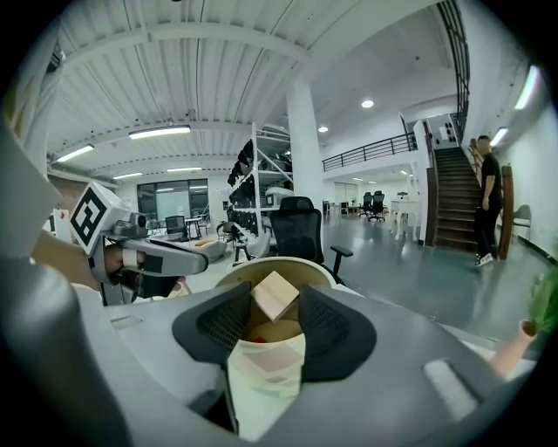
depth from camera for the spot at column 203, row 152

The spot at column 203, row 152 lies at roughly 340.0 centimeters from the camera.

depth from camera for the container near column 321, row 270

The container near column 321, row 270 lies at roughly 19.0 centimeters from the camera.

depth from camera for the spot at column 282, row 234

The spot at column 282, row 234 lies at roughly 122.8 centimeters from the camera.

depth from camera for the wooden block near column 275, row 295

The wooden block near column 275, row 295 lies at roughly 9.5 centimeters from the camera.

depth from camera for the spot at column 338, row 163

The spot at column 338, row 163 lies at roughly 587.7 centimeters from the camera.

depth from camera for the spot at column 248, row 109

The spot at column 248, row 109 lies at roughly 191.5 centimeters from the camera.

